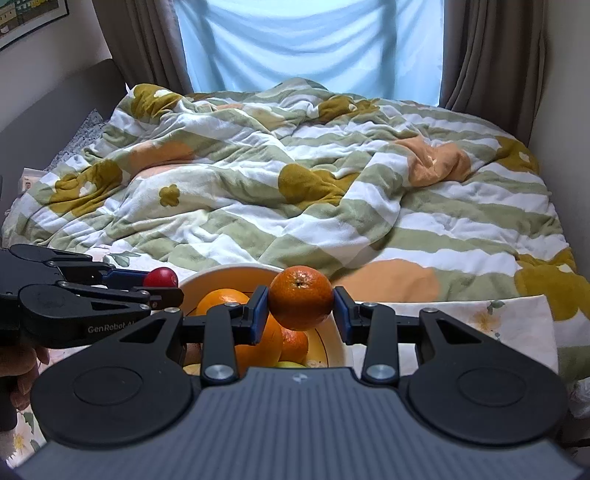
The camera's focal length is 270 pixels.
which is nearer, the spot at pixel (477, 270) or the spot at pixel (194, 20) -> Looks like the spot at pixel (477, 270).
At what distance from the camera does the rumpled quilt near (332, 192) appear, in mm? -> Close to 587 mm.
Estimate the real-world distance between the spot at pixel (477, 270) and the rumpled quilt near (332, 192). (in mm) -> 337 mm or so.
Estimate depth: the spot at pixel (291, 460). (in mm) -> 33 mm.
